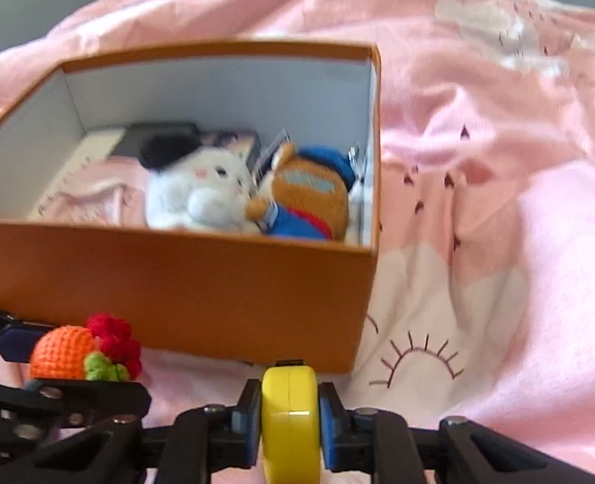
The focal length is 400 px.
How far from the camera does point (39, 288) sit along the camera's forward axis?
22.0 cm

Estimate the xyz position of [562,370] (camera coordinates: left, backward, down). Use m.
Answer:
(-0.120, -0.151, 0.054)

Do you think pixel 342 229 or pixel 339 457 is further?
pixel 342 229

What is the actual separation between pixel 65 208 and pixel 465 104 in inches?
14.04

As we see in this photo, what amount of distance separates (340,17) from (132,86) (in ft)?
0.866

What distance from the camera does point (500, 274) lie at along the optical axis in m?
0.233

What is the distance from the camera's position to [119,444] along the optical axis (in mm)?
73

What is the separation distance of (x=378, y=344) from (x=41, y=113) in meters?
0.354

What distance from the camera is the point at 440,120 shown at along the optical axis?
1.213 ft

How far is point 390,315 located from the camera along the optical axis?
26.0cm

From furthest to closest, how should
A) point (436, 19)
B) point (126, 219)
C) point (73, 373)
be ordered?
point (436, 19) > point (126, 219) > point (73, 373)

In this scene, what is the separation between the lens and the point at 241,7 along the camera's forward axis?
47.0 cm

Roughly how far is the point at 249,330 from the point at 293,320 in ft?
0.097

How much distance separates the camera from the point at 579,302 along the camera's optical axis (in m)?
0.164

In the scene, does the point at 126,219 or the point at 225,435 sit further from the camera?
the point at 126,219

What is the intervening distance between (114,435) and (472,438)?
0.079m

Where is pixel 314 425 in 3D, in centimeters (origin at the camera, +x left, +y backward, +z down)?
(-0.5, -11.4, 5.4)

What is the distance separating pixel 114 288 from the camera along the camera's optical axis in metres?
0.205

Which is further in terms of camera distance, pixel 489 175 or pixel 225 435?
pixel 489 175

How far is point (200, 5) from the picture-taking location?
462 millimetres

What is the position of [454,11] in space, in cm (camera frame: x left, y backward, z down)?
(-21.7, -48.4, -33.0)

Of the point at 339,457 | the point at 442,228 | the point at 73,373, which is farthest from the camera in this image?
the point at 442,228

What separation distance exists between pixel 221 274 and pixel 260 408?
7.5 cm
